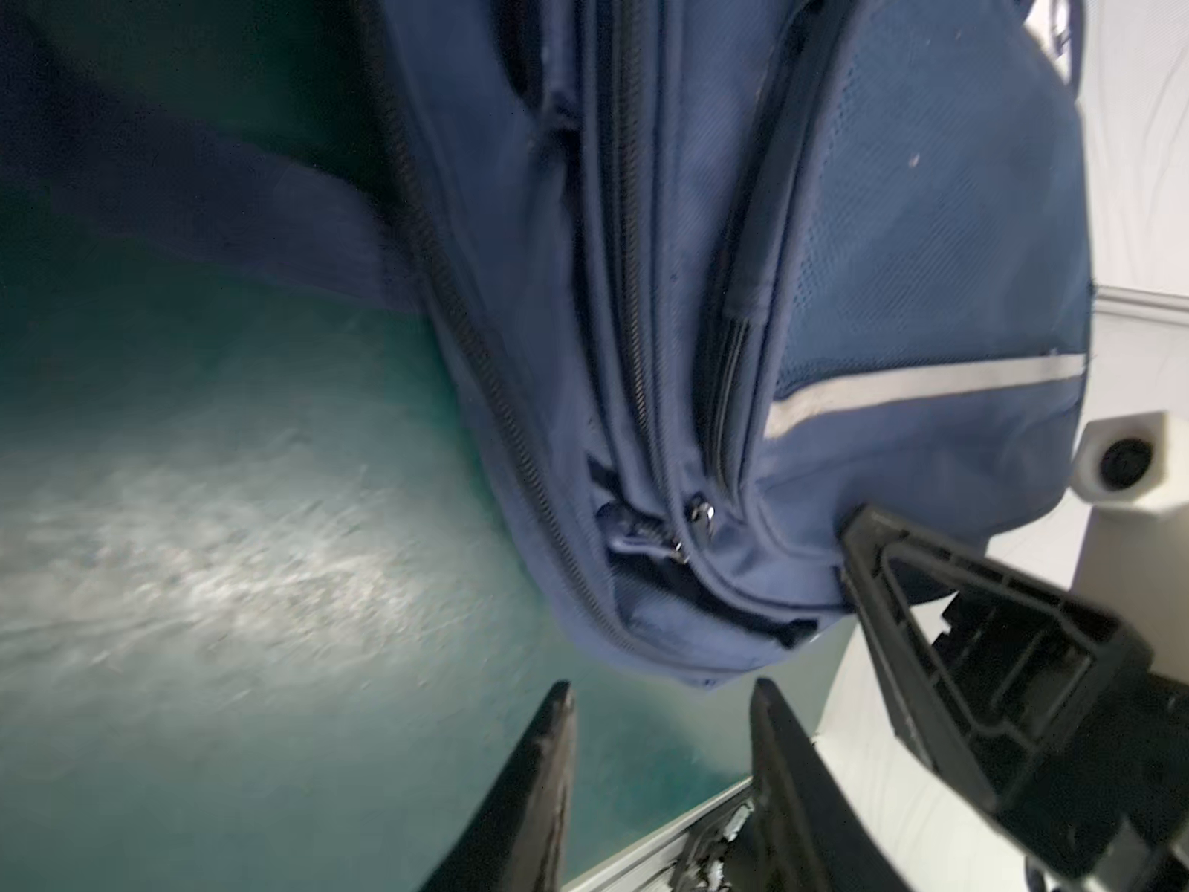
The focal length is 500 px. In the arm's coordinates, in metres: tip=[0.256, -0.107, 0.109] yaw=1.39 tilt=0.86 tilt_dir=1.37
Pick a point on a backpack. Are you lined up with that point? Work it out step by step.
Backpack: pixel (731, 239)
Spot straight below the gripper: (424, 509)
Error right in the picture ≈ 0.060 m
Error up in the picture ≈ 0.073 m
Picture right, in the arm's axes = (cos(yaw), sin(yaw)) = (cos(1.39), sin(1.39)) = (0.180, 0.984)
Picture up, in the arm's axes = (-sin(yaw), cos(yaw)) = (-0.984, 0.180)
Move = error right × picture right + error up × picture up = 0.060 × (0.180, 0.984) + 0.073 × (-0.984, 0.180) = (-0.061, 0.072) m
New position = tip + move = (0.256, -0.107) + (-0.061, 0.072) = (0.195, -0.035) m
Distance to move = √((-0.061)² + 0.072²) = 0.094 m
Lined up (within 0.02 m)? 0.094 ≥ 0.02, so no
